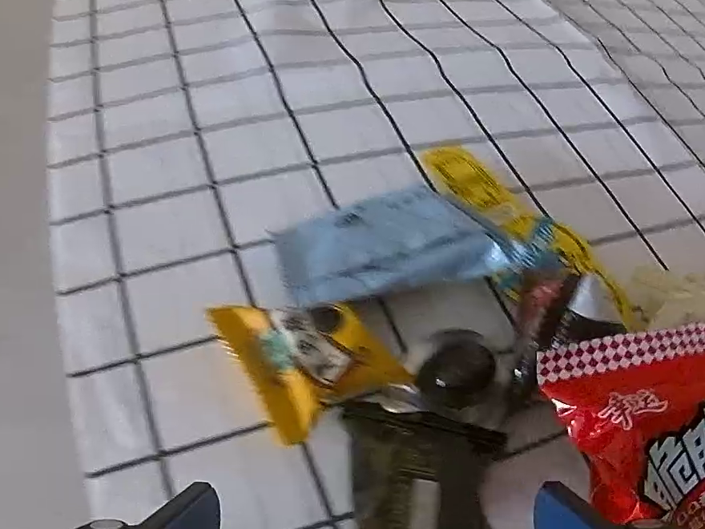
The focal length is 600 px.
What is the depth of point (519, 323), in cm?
21.7
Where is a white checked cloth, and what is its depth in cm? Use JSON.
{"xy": [257, 54], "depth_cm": 30.8}
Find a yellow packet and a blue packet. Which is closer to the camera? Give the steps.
Yellow packet: pixel (315, 358), depth ≈ 19.2 cm
Blue packet: pixel (404, 239), depth ≈ 21.9 cm
Depths: 19.2 < 21.9
Answer: yellow packet
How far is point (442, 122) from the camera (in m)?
0.298
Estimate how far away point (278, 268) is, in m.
0.217
